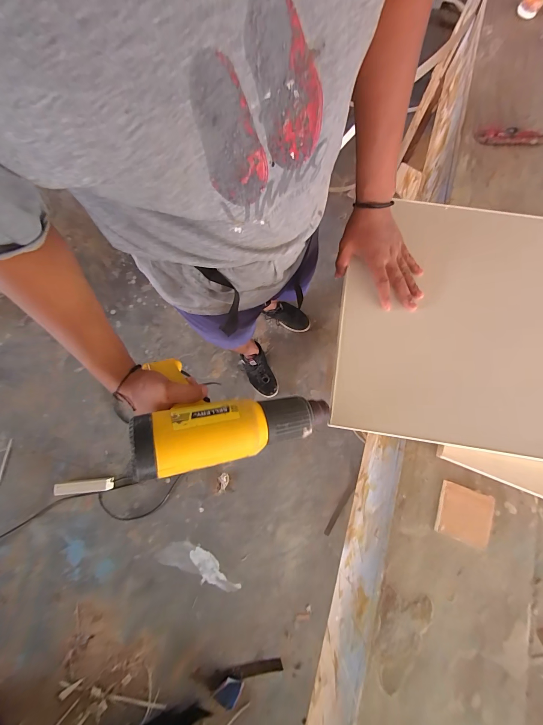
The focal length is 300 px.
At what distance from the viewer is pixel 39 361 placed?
1.302 m

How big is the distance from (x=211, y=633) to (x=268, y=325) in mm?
1192

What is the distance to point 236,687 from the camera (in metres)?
1.032

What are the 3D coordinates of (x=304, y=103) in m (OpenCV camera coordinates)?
(0.025, -0.198, 0.228)

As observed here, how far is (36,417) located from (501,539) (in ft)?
4.957

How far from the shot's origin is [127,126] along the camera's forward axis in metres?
0.181

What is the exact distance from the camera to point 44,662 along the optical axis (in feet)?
3.525

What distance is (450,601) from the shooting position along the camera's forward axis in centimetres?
39.4

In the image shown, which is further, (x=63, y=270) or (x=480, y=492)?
(x=480, y=492)

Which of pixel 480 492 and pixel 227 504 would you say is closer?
pixel 480 492

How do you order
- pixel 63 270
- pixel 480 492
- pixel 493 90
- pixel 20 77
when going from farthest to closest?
pixel 493 90, pixel 480 492, pixel 63 270, pixel 20 77

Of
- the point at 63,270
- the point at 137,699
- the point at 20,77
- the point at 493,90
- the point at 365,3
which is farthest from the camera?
the point at 137,699

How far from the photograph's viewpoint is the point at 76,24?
0.468 ft

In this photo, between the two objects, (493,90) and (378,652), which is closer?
(378,652)

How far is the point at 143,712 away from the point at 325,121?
1.661 meters

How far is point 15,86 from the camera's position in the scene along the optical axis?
156mm

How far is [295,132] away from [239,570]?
130.7 centimetres

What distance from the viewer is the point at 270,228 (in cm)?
31.8

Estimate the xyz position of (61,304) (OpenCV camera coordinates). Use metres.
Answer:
(-0.243, -0.067, 0.344)

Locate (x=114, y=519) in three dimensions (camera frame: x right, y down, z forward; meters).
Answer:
(-0.600, 0.601, 1.135)

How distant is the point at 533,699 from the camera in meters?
0.373

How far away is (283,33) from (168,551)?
1.366 m

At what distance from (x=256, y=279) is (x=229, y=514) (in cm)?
102.8
